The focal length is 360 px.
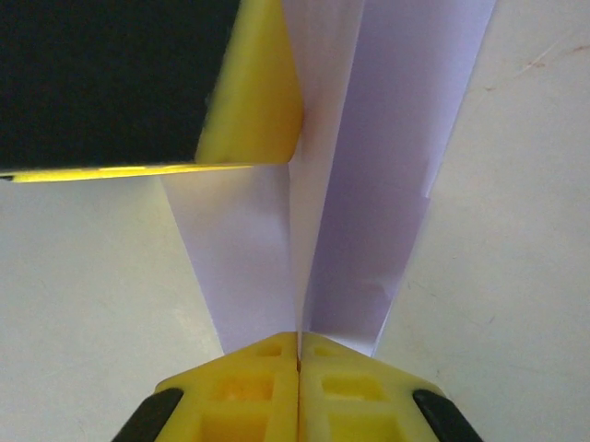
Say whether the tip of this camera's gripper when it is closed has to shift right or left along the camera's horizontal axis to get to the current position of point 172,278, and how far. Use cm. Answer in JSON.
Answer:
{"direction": "left", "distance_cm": 4.0}

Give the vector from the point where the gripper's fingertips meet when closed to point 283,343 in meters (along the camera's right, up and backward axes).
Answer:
(-0.004, 0.005, 0.010)

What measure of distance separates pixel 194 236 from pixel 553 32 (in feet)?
0.369

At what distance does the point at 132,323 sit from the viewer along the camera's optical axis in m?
0.119

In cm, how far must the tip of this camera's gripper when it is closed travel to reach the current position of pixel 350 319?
1.6

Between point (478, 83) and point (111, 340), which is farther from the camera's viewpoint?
point (111, 340)

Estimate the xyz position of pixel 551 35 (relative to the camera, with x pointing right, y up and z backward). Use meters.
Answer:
(0.065, 0.047, -0.090)

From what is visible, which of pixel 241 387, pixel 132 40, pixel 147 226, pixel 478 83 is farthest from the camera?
pixel 147 226

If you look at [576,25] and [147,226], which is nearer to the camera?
[576,25]

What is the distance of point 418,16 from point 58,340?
6.16 inches

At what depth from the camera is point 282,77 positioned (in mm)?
72

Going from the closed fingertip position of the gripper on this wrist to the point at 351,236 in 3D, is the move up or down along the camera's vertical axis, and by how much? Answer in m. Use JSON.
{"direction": "up", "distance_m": 0.029}

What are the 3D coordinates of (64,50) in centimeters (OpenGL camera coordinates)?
(-2.9, 2.1, -4.5)

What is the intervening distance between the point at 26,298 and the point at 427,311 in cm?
13.9

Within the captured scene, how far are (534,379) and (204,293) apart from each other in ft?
0.296

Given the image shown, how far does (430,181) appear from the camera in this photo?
0.314 ft

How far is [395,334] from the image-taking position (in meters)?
0.095

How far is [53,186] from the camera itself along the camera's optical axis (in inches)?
5.24

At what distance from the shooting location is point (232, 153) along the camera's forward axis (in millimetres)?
60

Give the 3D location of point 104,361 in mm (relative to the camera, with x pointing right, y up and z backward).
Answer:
(-63, -47, -120)

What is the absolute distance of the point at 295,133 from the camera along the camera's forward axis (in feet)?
0.302

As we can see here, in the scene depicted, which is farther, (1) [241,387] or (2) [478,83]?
(2) [478,83]

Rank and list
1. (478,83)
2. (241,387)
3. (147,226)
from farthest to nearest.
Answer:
1. (147,226)
2. (478,83)
3. (241,387)

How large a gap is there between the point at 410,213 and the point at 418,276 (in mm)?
17

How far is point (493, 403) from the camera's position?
0.087m

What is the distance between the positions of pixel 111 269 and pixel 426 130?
4.30 inches

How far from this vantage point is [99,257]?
0.125 meters
